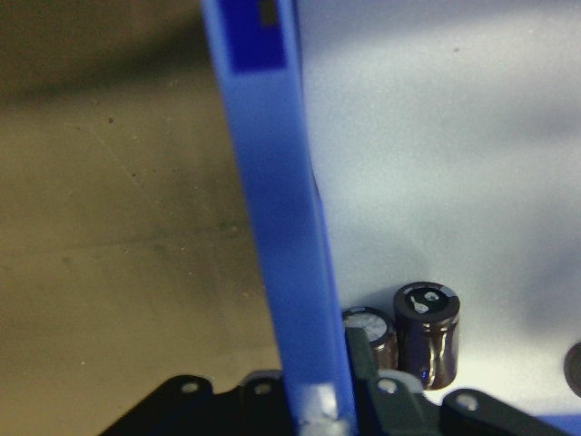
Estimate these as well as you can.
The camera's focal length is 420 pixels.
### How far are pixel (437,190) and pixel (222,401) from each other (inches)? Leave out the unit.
7.0

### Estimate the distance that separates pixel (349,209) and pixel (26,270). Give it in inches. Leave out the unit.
8.1

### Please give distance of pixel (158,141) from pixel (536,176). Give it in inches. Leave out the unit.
8.4

